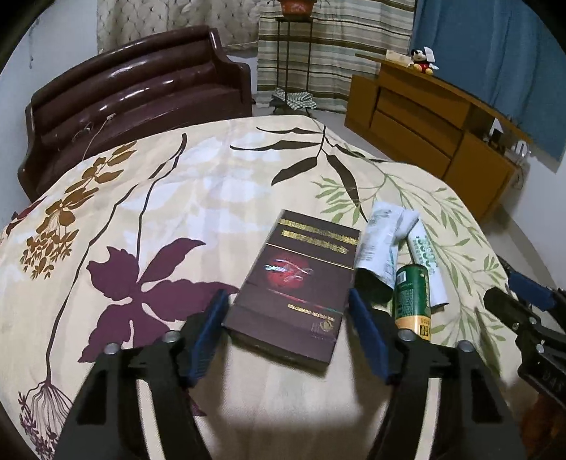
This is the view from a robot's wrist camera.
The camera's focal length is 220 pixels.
[request] Could you estimate how far the floral bedspread at column 140, row 195 is from the camera (metres)?
[reply] 0.185
[request] Which is nearer to the camera, would you say: the spot at column 416, row 111 or the dark maroon flat box?
[reply] dark maroon flat box
